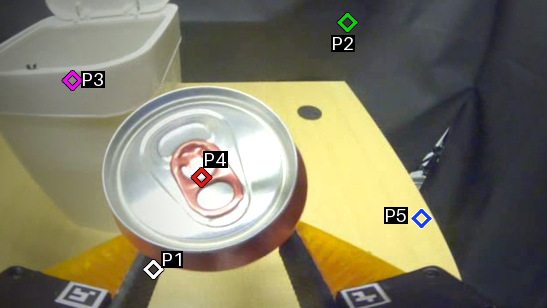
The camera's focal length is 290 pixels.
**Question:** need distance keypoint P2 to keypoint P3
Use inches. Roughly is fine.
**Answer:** Roughly 23 inches.

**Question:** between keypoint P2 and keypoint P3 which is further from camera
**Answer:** Keypoint P2.

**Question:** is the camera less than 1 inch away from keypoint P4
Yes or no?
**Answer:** No.

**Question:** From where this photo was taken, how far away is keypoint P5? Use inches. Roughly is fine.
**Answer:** Roughly 16 inches.

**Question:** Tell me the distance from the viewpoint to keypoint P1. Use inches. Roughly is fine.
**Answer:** Roughly 4 inches.

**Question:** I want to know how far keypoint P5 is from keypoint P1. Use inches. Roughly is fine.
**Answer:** Roughly 17 inches.

